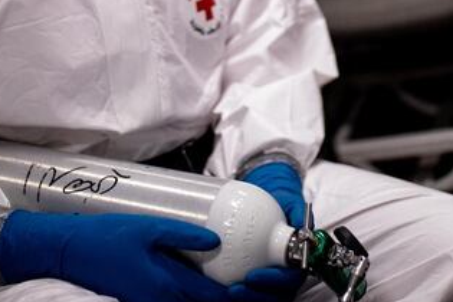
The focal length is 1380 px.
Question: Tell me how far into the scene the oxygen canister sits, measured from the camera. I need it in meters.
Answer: 1.50

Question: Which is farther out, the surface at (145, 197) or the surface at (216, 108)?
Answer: surface at (216, 108)

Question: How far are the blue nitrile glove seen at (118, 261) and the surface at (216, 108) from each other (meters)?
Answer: 0.35

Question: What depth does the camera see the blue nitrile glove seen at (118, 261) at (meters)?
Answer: 1.45

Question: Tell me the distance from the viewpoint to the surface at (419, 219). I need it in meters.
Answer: 1.64

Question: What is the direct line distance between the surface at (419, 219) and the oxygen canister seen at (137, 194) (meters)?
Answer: 0.36

